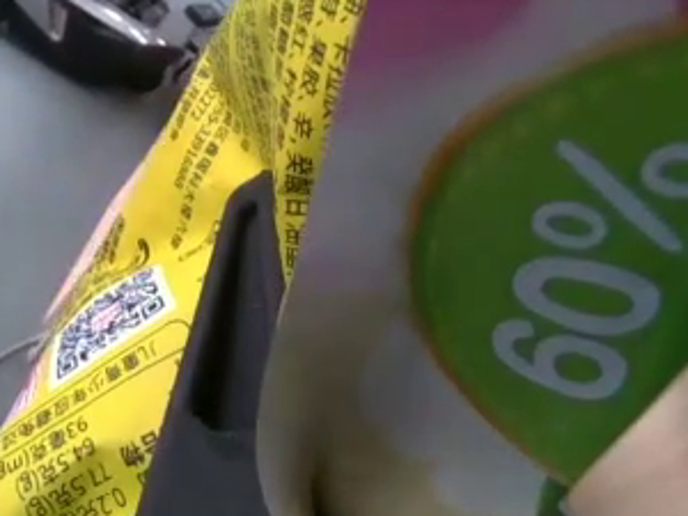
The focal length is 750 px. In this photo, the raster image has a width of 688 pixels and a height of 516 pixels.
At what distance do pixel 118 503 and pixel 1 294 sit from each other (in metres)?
1.400

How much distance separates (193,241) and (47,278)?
57.72 inches

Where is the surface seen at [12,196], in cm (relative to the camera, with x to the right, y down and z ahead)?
(-72.3, -13.6, 155.5)

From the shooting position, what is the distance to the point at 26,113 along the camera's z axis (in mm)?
1772

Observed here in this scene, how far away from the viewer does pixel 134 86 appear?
213.9cm

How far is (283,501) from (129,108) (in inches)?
86.46

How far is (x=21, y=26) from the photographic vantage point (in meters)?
1.931

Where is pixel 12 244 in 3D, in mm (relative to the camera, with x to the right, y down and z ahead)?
(-681, -29, 1466)

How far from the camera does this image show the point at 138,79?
2116 millimetres

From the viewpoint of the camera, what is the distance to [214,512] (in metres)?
0.072

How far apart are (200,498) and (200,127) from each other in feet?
0.253

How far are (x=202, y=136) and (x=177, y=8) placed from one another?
8.143 feet

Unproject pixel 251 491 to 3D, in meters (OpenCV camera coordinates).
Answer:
(-0.009, 0.023, 0.074)

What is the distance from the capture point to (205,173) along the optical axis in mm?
129

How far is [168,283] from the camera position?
124 millimetres

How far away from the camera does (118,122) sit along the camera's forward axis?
2040 millimetres

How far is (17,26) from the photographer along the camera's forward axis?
1930 mm
